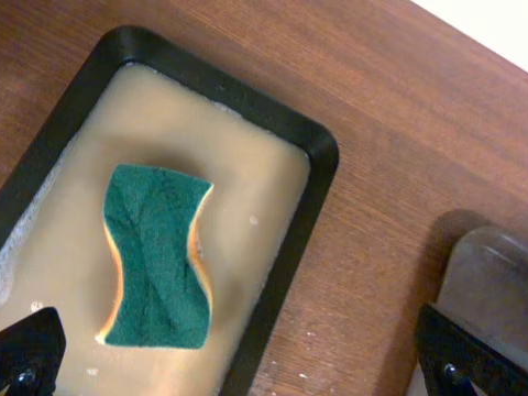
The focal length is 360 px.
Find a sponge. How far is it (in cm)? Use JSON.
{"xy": [156, 197], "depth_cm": 23.6}
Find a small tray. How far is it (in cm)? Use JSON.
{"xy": [129, 45], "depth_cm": 26.6}
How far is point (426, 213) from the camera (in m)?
0.323
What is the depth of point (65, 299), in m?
0.240
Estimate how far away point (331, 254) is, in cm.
29.5
